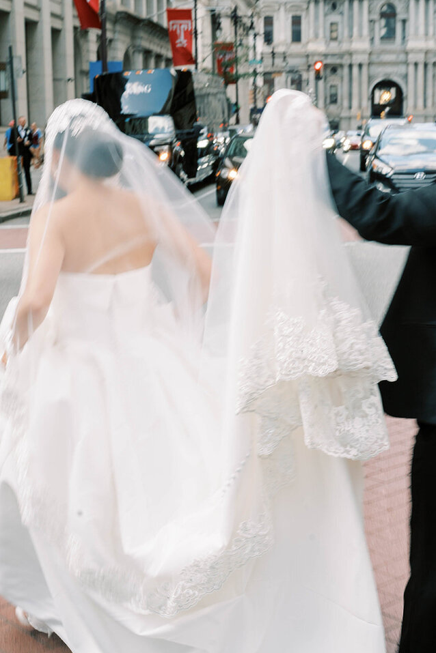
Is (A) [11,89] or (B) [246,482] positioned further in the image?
(A) [11,89]

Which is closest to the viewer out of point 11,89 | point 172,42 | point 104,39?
point 11,89

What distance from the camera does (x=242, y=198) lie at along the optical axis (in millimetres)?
2810

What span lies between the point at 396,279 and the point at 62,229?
8475mm

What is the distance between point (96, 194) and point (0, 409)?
2.56ft

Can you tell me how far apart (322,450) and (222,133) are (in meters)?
36.4

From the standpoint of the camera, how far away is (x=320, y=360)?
267 cm

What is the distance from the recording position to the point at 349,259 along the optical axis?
2846 mm

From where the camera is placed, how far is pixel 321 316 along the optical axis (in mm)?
2713

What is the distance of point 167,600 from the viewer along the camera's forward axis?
2.83 m

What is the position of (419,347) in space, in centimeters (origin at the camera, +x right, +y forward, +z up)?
(57, 281, -6)

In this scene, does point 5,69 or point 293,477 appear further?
point 5,69

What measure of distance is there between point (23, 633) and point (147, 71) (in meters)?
23.3

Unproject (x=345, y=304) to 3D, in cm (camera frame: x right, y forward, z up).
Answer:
(36, 276, 6)

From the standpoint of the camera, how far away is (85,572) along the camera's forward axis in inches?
114

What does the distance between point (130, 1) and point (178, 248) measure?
49.3 meters

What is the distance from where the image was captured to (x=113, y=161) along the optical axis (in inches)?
130

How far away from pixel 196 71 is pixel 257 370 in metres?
27.6

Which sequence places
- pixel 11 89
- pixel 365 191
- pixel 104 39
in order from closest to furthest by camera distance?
pixel 365 191 < pixel 11 89 < pixel 104 39

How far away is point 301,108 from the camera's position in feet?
8.83

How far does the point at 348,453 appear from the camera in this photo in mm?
2768

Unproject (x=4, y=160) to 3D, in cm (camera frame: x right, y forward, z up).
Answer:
(-517, 2382, 404)

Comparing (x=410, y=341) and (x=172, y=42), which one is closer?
(x=410, y=341)
